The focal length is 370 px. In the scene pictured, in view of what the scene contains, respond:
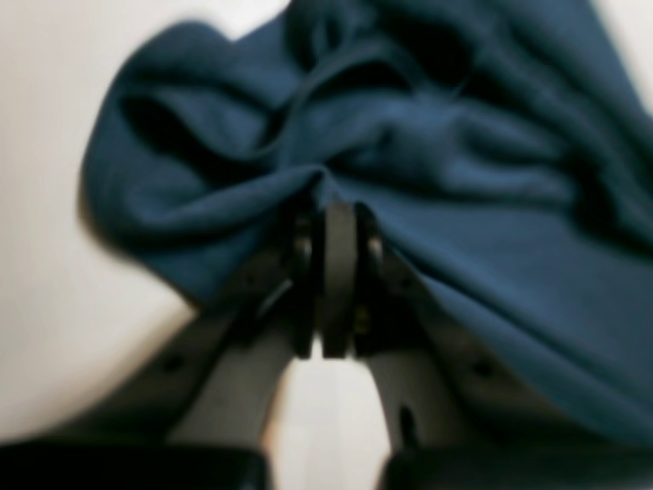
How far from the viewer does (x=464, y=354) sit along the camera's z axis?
0.07 meters

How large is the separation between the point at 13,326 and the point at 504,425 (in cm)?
12.6

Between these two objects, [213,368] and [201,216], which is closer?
[213,368]

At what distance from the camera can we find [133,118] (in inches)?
4.51

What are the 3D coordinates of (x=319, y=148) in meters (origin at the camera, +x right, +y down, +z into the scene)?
(-0.003, -0.035, 0.132)

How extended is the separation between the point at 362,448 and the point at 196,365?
107mm

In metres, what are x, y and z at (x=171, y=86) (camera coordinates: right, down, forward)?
(-0.049, -0.050, 0.118)

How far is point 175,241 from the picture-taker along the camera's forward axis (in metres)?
0.12

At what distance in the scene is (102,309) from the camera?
0.11 m

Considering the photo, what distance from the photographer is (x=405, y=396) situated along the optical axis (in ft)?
0.26

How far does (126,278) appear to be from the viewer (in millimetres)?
115

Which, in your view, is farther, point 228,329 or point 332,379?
point 332,379

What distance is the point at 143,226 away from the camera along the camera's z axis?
0.11m

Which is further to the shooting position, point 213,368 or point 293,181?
point 293,181

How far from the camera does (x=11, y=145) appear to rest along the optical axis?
4.12 inches

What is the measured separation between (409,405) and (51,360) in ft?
0.34

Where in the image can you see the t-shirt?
(442, 203)

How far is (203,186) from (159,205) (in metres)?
0.01
